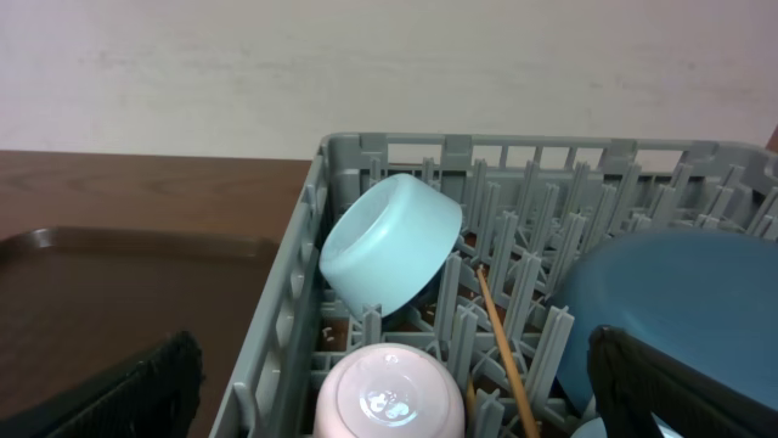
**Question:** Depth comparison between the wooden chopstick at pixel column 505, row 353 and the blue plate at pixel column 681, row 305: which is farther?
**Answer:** the wooden chopstick

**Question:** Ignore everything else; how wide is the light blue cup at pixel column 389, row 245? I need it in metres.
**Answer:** 0.101 m

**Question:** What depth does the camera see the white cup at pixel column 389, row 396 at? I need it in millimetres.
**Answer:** 150 mm

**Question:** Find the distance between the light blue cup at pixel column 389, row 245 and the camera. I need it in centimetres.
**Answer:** 25.0 cm

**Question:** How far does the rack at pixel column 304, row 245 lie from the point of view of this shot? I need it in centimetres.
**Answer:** 28.1 cm

